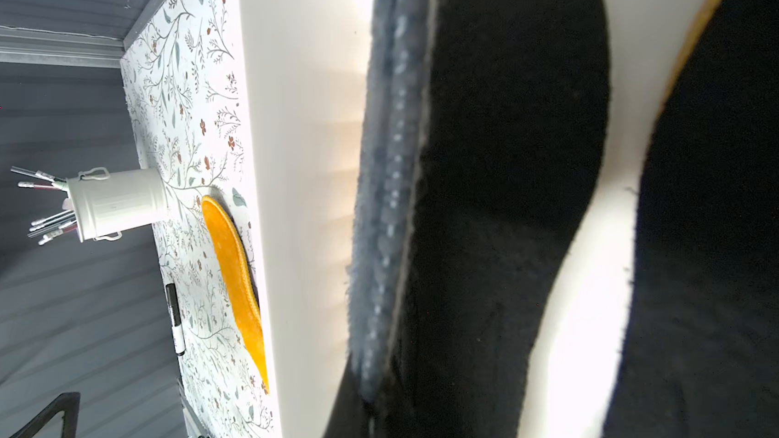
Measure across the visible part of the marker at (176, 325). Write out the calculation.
Actual size ≈ 14.5 cm
Edges: (169, 283), (181, 355)
Size in pixels = √((181 - 169)² + (355 - 283)²) = 73 px
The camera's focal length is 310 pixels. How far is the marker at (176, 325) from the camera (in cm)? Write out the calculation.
Distance = focal length × actual size / size in pixels = 310 × 14.5 / 73 = 61.6 cm
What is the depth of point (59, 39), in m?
0.579
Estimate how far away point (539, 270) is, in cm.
9.7
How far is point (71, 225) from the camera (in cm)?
49.5
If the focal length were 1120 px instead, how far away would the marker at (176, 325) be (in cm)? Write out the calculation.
Distance = focal length × actual size / size in pixels = 1120 × 14.5 / 73 = 222.5 cm
